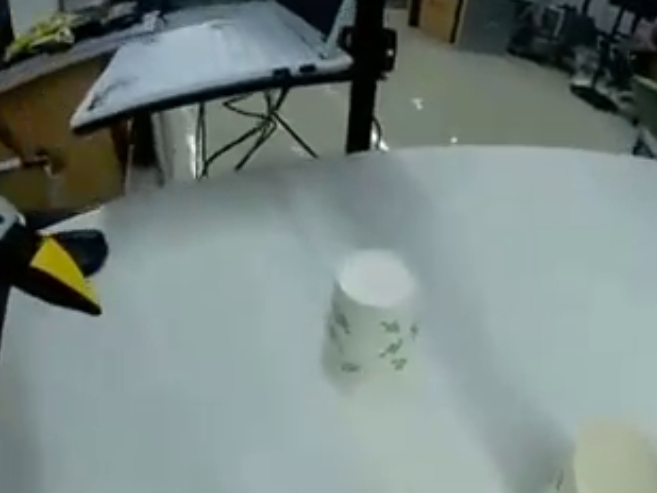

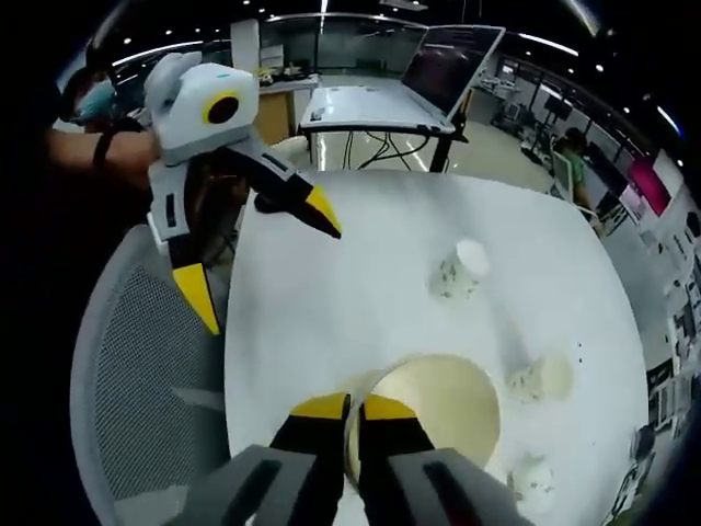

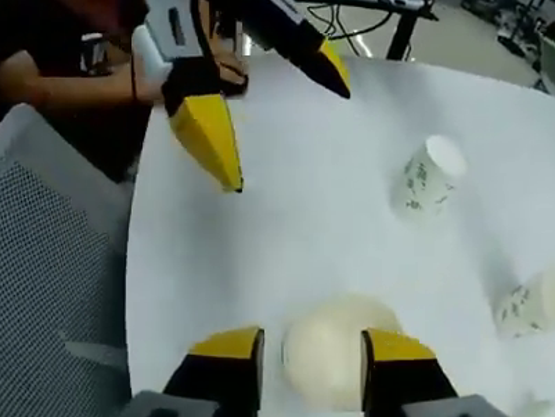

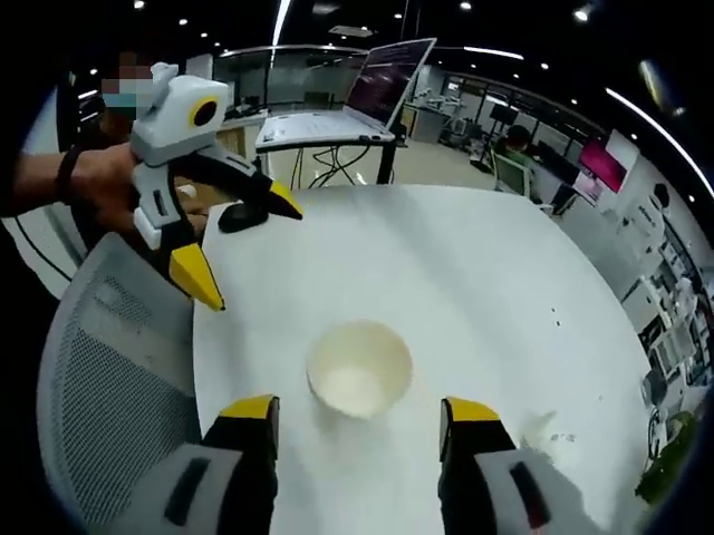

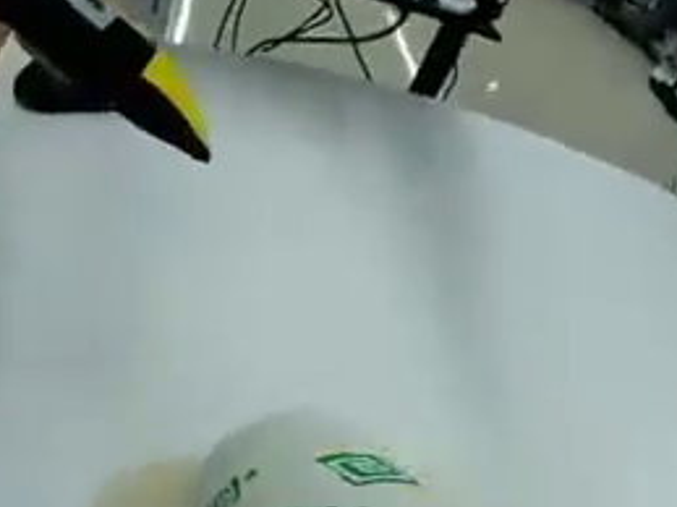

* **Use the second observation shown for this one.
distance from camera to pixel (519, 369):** 9.5in
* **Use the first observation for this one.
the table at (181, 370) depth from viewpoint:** 12.7in
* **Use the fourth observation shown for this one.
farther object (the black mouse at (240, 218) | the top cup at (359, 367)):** the black mouse
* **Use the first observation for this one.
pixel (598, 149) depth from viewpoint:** 100.2in
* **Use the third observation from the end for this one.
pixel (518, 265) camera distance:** 10.8in
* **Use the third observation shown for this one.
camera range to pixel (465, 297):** 10.1in
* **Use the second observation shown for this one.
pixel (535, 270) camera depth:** 14.4in
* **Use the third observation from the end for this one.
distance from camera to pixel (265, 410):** 7.9in
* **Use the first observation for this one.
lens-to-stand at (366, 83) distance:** 23.2in
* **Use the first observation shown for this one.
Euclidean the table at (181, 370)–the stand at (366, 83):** 17.5in
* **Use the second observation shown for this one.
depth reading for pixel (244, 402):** 8.9in
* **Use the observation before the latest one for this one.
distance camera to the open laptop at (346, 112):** 21.9in
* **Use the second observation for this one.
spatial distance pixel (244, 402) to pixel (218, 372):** 2.8in
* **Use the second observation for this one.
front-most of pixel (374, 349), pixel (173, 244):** pixel (173, 244)
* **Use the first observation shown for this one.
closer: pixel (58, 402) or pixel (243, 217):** pixel (58, 402)
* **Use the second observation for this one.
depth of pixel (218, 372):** 10.4in
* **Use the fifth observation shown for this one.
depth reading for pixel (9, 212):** 12.7in
